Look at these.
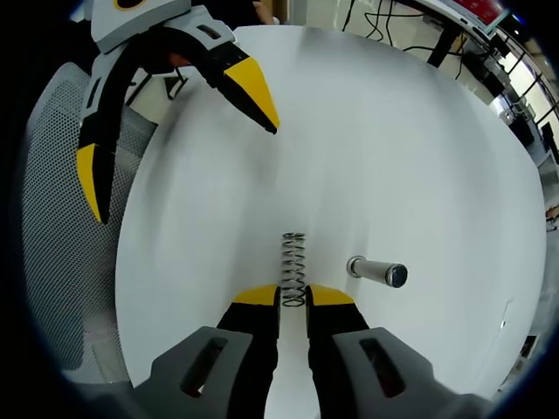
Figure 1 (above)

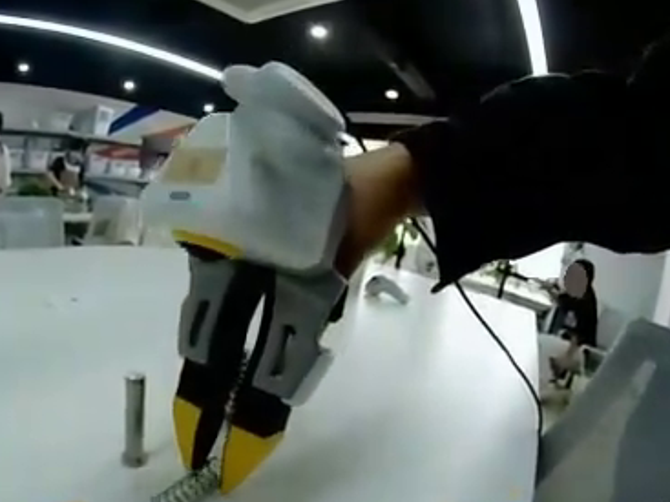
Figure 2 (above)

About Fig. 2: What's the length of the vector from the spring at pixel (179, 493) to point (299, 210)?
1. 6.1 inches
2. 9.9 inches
1.
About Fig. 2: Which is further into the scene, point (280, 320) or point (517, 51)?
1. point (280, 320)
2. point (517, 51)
2.
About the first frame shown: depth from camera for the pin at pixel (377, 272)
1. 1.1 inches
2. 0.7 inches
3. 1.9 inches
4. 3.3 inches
4.
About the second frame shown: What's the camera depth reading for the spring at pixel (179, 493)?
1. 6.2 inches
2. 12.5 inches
1.
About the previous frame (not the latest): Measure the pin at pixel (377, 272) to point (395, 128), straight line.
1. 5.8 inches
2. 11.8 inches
1.
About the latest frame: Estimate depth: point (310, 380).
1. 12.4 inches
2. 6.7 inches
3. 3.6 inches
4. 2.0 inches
2.
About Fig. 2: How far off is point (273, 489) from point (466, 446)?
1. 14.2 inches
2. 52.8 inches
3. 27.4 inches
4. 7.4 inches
4.
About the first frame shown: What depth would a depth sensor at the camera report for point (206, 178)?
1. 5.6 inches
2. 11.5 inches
1.
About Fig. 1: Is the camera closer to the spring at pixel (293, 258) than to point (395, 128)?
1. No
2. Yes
2.
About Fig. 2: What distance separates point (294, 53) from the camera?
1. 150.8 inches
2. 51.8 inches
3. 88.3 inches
1.
